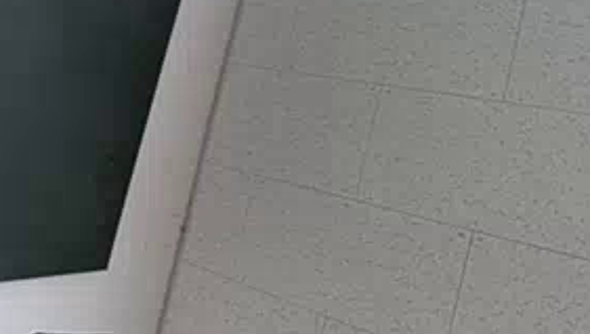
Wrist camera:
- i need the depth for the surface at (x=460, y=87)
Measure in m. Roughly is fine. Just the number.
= 1.02
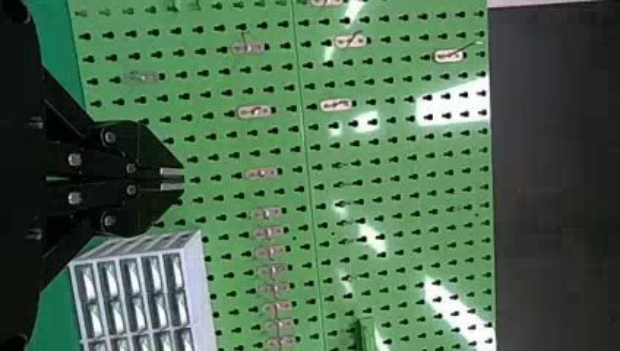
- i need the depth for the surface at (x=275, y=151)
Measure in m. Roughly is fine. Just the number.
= 0.79
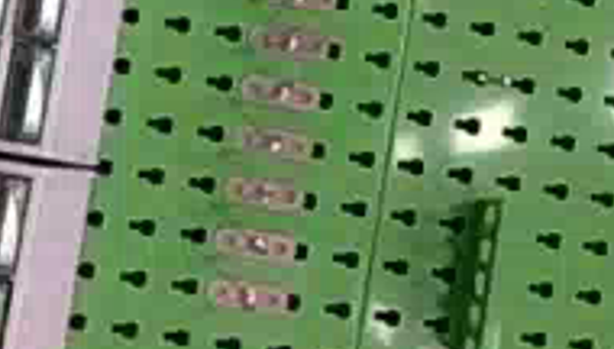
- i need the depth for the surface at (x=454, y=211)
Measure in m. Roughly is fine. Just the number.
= 0.69
